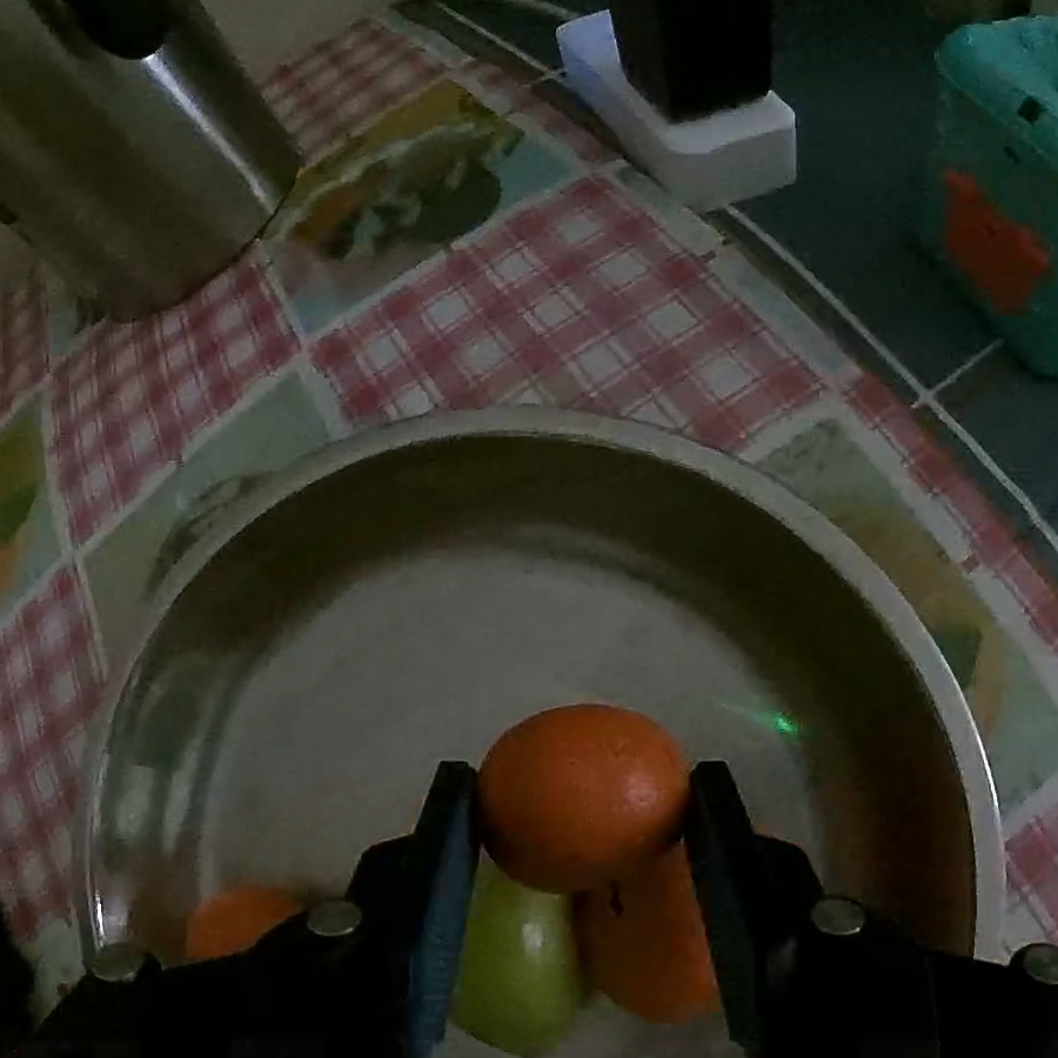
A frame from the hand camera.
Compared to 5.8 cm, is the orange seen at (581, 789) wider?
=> no
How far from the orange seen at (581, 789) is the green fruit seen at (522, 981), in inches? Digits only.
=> 2.2
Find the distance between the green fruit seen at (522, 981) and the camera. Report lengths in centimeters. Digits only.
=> 13.2
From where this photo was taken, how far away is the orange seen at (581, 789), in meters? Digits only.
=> 0.108
